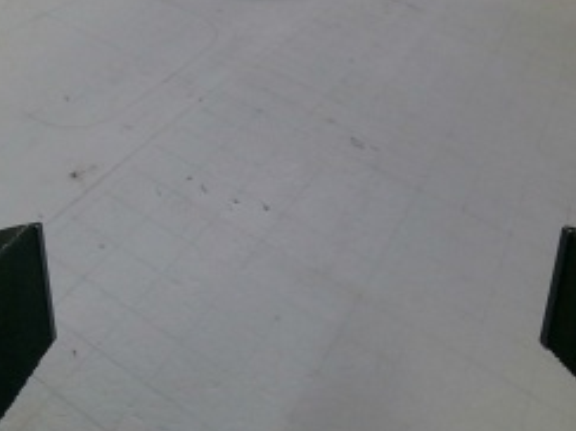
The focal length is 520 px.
[INFO] closer to viewer the surface at (67, 320) vs the surface at (197, 72): the surface at (67, 320)
[INFO] the surface at (202, 29) camera distance: 13.5 inches
[INFO] the surface at (219, 119) depth from viewpoint: 11.1 inches
[INFO] nearer the camera, the surface at (169, 50) or the surface at (48, 363): the surface at (48, 363)
